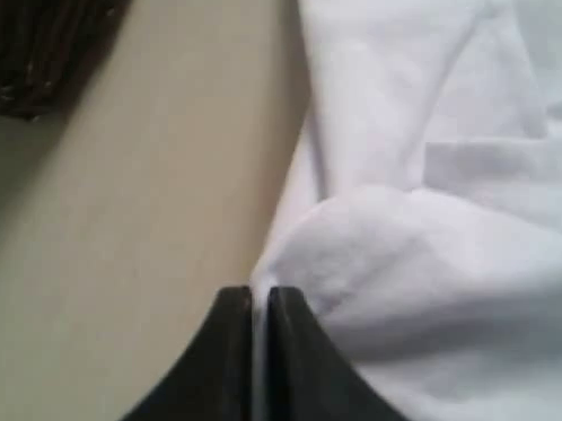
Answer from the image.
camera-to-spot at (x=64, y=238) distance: 0.232 m.
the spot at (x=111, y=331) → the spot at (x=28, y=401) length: 0.043 m.
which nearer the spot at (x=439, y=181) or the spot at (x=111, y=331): The spot at (x=439, y=181).
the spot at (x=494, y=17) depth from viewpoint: 0.195 m.
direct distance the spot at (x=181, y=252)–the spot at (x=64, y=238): 0.054 m.
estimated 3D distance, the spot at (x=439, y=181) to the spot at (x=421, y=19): 0.059 m.
